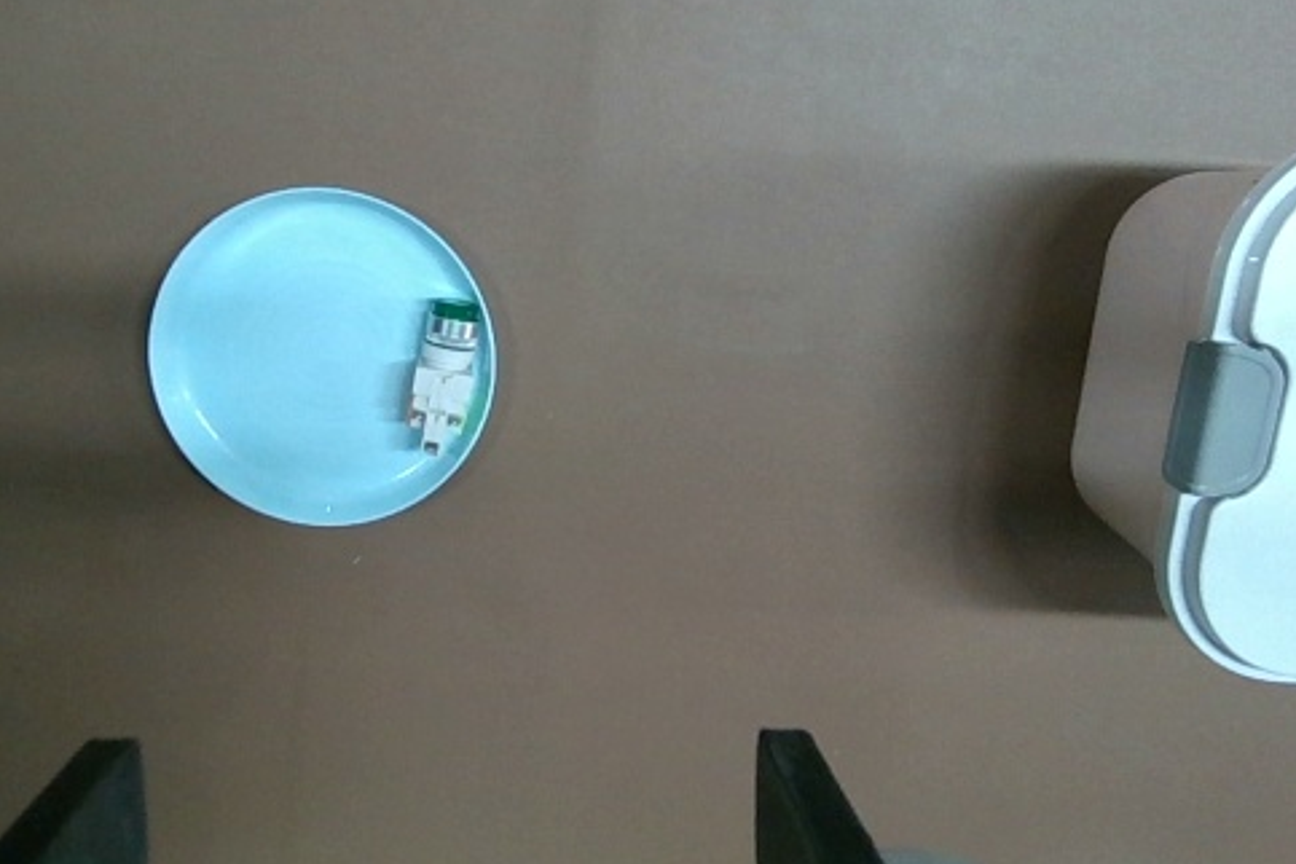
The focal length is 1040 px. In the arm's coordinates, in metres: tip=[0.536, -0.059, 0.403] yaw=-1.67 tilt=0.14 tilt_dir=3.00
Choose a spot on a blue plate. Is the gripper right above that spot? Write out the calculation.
Blue plate: at (288, 312)
Spot straight below the gripper: (505, 304)
Offset right in the picture ≈ -0.117 m
Offset up in the picture ≈ -0.002 m
Picture right, in the arm's axes = (cos(yaw), sin(yaw)) = (cos(-1.67), sin(-1.67)) = (-0.099, -0.995)
Picture up, in the arm's axes = (-sin(yaw), cos(yaw)) = (0.995, -0.099)
Move = offset right × picture right + offset up × picture up = -0.117 × (-0.099, -0.995) + (-0.002) × (0.995, -0.099) = (0.010, 0.117) m
Target = tip + move = (0.536, -0.059) + (0.010, 0.117) = (0.546, 0.058) m
Distance to move = √(0.010² + 0.117²) = 0.117 m
Lined up (within 0.02 m)? 0.117 ≥ 0.02, so no
